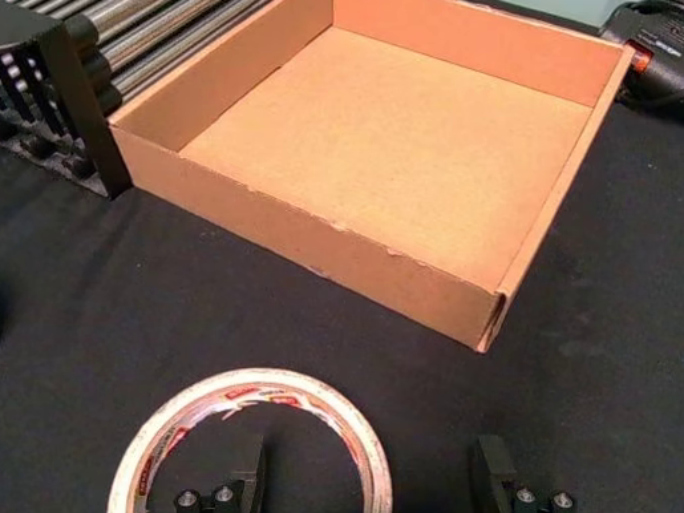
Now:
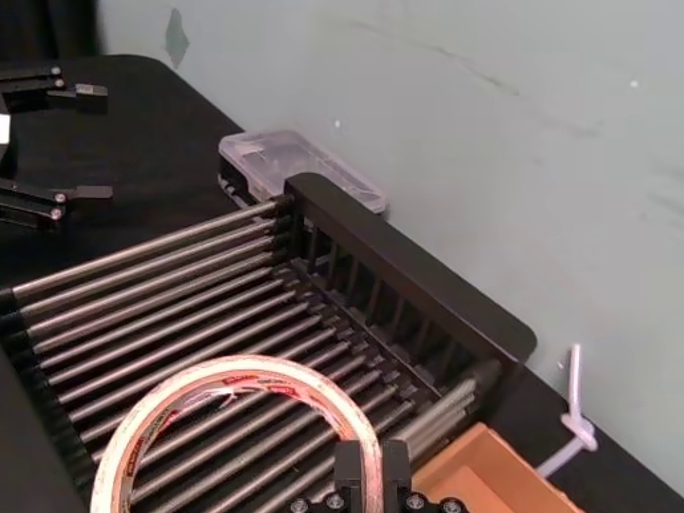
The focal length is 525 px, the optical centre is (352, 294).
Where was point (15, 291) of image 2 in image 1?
out of view
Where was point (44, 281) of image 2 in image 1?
out of view
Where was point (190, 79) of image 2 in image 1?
out of view
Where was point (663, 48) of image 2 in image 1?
out of view
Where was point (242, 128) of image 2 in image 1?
out of view
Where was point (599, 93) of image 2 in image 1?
out of view
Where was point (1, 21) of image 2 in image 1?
out of view
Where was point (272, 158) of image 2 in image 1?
out of view
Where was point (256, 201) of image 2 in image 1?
out of view
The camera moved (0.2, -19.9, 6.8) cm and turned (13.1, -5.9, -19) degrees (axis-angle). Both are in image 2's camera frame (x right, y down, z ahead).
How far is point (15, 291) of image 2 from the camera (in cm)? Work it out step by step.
Same point in image 1: out of view, so can't triangulate
Depth ≈ 28.5 cm
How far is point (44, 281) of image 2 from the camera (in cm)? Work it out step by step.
Same point in image 1: out of view, so can't triangulate
Depth ≈ 29.4 cm
